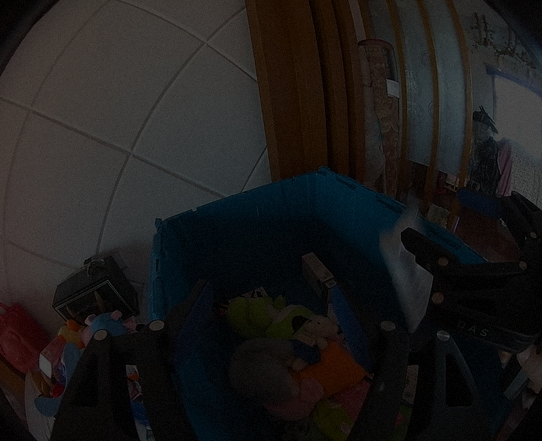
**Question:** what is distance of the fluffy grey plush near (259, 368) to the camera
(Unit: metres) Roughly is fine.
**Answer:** 0.25 m

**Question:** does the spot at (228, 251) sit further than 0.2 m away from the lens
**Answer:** yes

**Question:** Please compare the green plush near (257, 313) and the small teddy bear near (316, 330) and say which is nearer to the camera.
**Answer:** the small teddy bear

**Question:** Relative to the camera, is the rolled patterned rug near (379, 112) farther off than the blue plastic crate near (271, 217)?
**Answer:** yes

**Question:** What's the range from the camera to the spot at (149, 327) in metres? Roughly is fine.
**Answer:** 0.07 m

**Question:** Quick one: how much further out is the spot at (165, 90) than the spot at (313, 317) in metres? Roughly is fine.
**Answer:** 0.12 m

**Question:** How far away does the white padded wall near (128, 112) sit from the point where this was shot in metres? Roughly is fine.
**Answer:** 0.41 m

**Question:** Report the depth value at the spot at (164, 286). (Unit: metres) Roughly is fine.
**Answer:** 0.23 m

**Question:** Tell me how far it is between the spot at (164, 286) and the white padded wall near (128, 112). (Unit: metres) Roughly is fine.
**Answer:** 0.50 m

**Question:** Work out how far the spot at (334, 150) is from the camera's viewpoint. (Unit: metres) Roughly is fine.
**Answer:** 0.74 m

